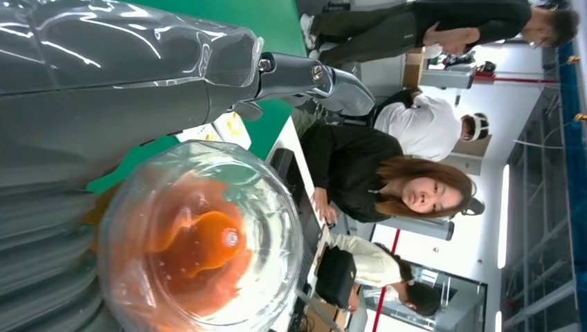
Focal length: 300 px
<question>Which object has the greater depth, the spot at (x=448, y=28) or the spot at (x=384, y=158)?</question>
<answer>spot at (x=448, y=28)</answer>
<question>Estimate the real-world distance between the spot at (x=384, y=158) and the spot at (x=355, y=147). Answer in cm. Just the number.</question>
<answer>9.6</answer>
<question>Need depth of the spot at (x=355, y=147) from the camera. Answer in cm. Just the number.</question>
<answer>93.9</answer>
